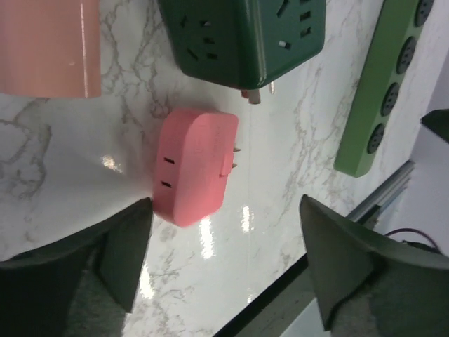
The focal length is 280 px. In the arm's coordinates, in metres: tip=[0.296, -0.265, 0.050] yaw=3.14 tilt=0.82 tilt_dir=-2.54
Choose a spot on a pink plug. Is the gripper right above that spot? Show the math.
Pink plug: at (193, 165)
Where the gripper would land: (207, 192)
Error right in the picture ≈ -0.011 m
Error up in the picture ≈ 0.022 m
Picture right, in the arm's axes = (cos(yaw), sin(yaw)) = (cos(3.14), sin(3.14)) = (-1.000, 0.002)
Picture up, in the arm's axes = (-sin(yaw), cos(yaw)) = (-0.002, -1.000)
Move = error right × picture right + error up × picture up = -0.011 × (-1.000, 0.002) + 0.022 × (-0.002, -1.000) = (0.011, -0.022) m
Goal = tip + move = (0.296, -0.265) + (0.011, -0.022) = (0.307, -0.287) m
Length of the move = √(0.011² + (-0.022)²) = 0.025 m
Lined up (within 0.02 m)? 0.025 ≥ 0.02, so no
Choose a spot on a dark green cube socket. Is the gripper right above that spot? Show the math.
Dark green cube socket: at (242, 38)
Where the gripper would land: (207, 192)
Error right in the picture ≈ -0.005 m, after correcting for the viewing angle (in raw pixels, the point is right of the landing spot)
Error up in the picture ≈ 0.081 m
Picture right, in the arm's axes = (cos(yaw), sin(yaw)) = (cos(3.14), sin(3.14)) = (-1.000, 0.002)
Picture up, in the arm's axes = (-sin(yaw), cos(yaw)) = (-0.002, -1.000)
Move = error right × picture right + error up × picture up = -0.005 × (-1.000, 0.002) + 0.081 × (-0.002, -1.000) = (0.005, -0.081) m
Goal = tip + move = (0.296, -0.265) + (0.005, -0.081) = (0.301, -0.346) m
Length of the move = √(0.005² + (-0.081)²) = 0.081 m
Lined up (within 0.02 m)? 0.081 ≥ 0.02, so no
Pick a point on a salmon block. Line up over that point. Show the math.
Salmon block: at (45, 45)
Where the gripper would land: (207, 192)
Error right in the picture ≈ -0.066 m
Error up in the picture ≈ 0.080 m
Picture right, in the arm's axes = (cos(yaw), sin(yaw)) = (cos(3.14), sin(3.14)) = (-1.000, 0.002)
Picture up, in the arm's axes = (-sin(yaw), cos(yaw)) = (-0.002, -1.000)
Move = error right × picture right + error up × picture up = -0.066 × (-1.000, 0.002) + 0.080 × (-0.002, -1.000) = (0.066, -0.080) m
Goal = tip + move = (0.296, -0.265) + (0.066, -0.080) = (0.362, -0.345) m
Length of the move = √(0.066² + (-0.080)²) = 0.104 m
Lined up before moving (within 0.02 m)? 0.104 ≥ 0.02, so no
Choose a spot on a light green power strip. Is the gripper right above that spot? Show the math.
Light green power strip: at (379, 92)
Where the gripper would land: (207, 192)
Error right in the picture ≈ 0.229 m
Error up in the picture ≈ 0.029 m
Picture right, in the arm's axes = (cos(yaw), sin(yaw)) = (cos(3.14), sin(3.14)) = (-1.000, 0.002)
Picture up, in the arm's axes = (-sin(yaw), cos(yaw)) = (-0.002, -1.000)
Move = error right × picture right + error up × picture up = 0.229 × (-1.000, 0.002) + 0.029 × (-0.002, -1.000) = (-0.229, -0.029) m
Goal = tip + move = (0.296, -0.265) + (-0.229, -0.029) = (0.067, -0.294) m
Length of the move = √((-0.229)² + (-0.029)²) = 0.231 m
Lined up (within 0.02 m)? 0.231 ≥ 0.02, so no
